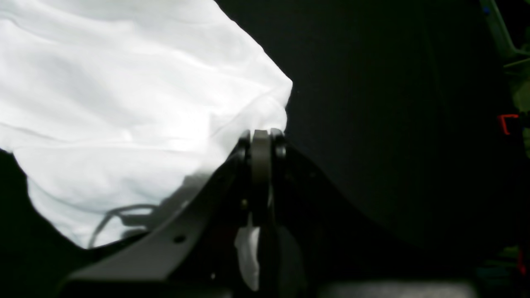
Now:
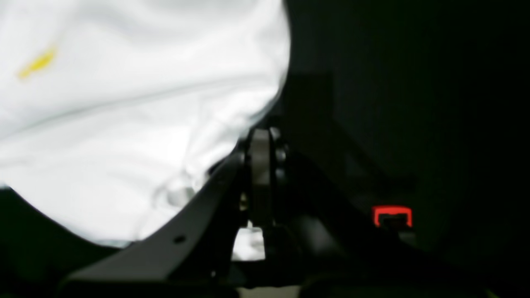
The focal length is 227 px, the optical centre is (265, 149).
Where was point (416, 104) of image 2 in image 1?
[331, 161]
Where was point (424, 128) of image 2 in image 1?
[339, 178]
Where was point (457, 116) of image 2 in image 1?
[359, 167]
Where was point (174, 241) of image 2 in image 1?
on the gripper
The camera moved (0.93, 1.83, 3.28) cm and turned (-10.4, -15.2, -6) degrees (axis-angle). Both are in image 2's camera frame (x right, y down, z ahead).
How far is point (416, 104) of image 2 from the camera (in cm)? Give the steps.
In image 1: (331, 161)
Lens distortion: small
With the camera's turn undone = (331, 161) rotated by (10.4, 15.2, 6) degrees = (405, 130)
Disparity in y = 130 − 104 = 26 px
Pixels from centre = 130 − 149 = -19 px
Depth = (focal length × move down − pixels from centre × move ahead) ÷ disparity = (227 × 1.83 − (-19) × 3.28) ÷ 26 = (415.41 − (-62.32)) ÷ 26 = 477.73 ÷ 26 = 18.4 cm
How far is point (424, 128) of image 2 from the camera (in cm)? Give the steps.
In image 1: (339, 178)
Lens distortion: small
With the camera's turn undone = (339, 178) rotated by (10.4, 15.2, 6) degrees = (411, 149)
Disparity in y = 149 − 128 = 21 px
Pixels from centre = 149 − 149 = 0 px
Depth = (focal length × move down − pixels from centre × move ahead) ÷ disparity = (227 × 1.83 − 0 × 3.28) ÷ 21 = (415.41 − 0) ÷ 21 = 415.41 ÷ 21 = 19.8 cm
